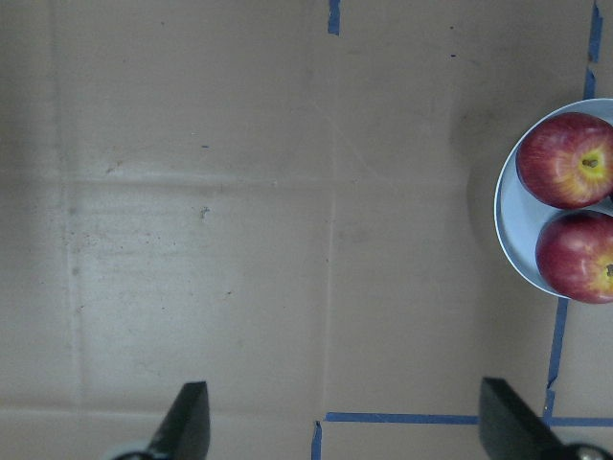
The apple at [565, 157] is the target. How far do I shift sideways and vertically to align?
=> right by 7.3 inches and up by 3.7 inches
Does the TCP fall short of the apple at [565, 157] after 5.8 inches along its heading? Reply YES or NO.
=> YES
